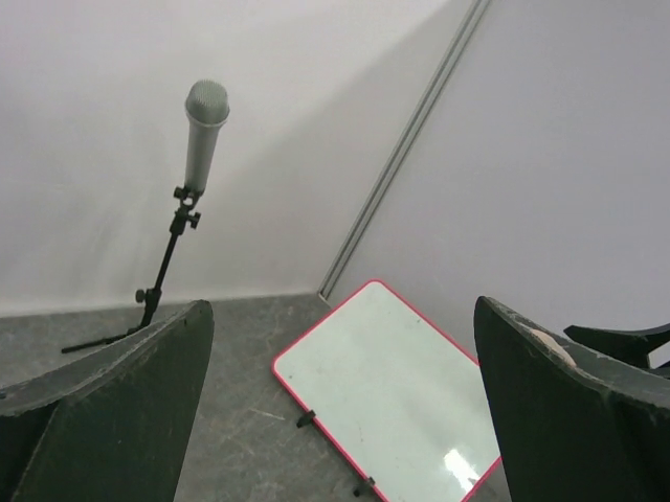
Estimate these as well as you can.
Depth reading at point (x=184, y=93), in meters? Roughly 0.739 m from the viewpoint.
Depth reading at point (x=544, y=310), in meters? Roughly 0.885 m from the viewpoint.
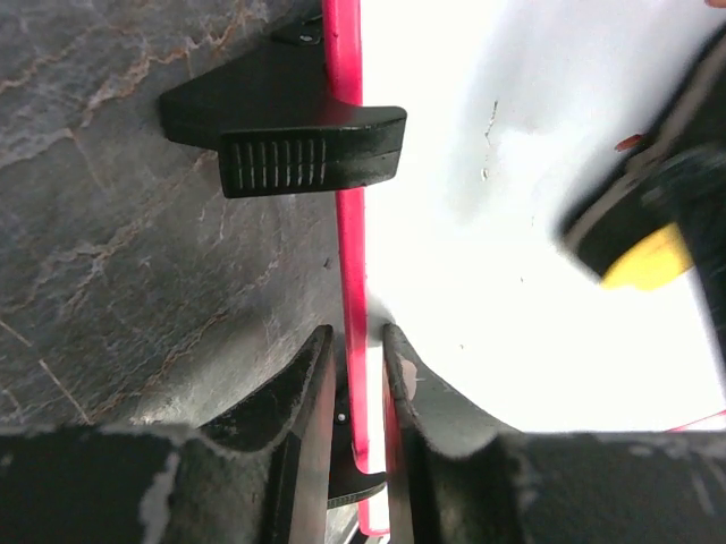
Depth reading at point (x=498, y=101), in meters? Roughly 0.101 m from the viewpoint.
Depth reading at point (x=421, y=255), in meters? Roughly 0.127 m from the viewpoint.
